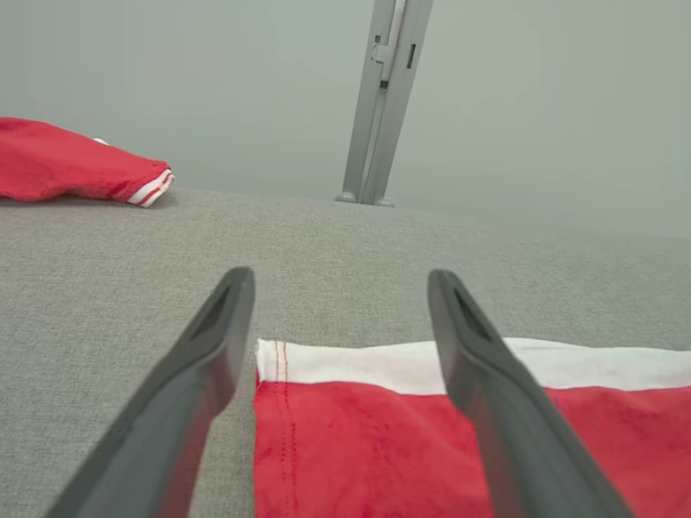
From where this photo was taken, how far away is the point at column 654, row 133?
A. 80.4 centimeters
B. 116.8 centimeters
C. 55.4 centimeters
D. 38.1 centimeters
A

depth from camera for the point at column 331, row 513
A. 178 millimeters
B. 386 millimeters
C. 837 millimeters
A

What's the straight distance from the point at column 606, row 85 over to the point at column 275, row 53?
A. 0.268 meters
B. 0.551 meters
B

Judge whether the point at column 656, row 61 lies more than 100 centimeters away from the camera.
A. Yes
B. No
B

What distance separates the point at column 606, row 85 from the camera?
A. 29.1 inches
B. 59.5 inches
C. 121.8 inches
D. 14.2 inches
A

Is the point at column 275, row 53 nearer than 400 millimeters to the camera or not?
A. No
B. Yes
A

